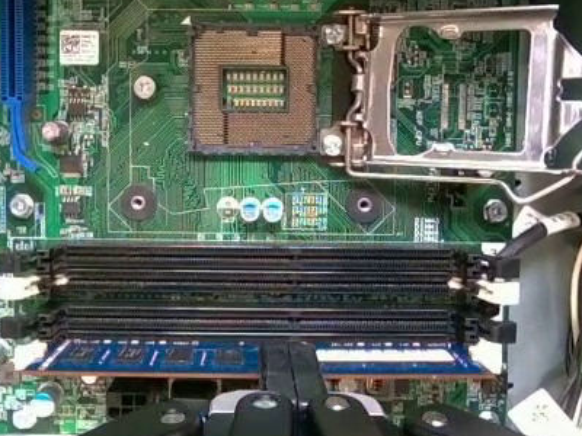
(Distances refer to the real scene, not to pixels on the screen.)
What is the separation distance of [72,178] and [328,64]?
0.305 feet

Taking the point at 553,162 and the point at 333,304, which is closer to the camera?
the point at 553,162

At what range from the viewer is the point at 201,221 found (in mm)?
191

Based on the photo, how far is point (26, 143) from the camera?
176 millimetres

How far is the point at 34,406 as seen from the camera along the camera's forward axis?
0.191 m

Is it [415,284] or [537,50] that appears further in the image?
[415,284]

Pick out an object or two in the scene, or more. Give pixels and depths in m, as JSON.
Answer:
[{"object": "ram", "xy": [172, 355], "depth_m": 0.177}, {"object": "CPU socket", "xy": [255, 90], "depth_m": 0.188}, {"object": "green motherboard", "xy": [144, 151], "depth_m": 0.187}]

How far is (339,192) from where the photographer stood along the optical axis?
194 millimetres

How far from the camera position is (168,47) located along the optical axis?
184 millimetres

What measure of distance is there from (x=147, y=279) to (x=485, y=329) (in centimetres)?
10.9

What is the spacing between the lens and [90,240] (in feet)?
0.615

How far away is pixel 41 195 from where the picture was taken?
7.33 inches

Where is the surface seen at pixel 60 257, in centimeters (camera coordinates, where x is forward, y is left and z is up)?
(18.3, 7.5, -1.3)

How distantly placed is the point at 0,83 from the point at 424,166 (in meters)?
0.136

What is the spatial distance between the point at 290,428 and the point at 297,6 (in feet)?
0.437

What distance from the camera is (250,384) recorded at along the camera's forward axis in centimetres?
18.1

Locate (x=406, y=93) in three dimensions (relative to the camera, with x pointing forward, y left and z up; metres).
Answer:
(0.192, -0.038, 0.041)
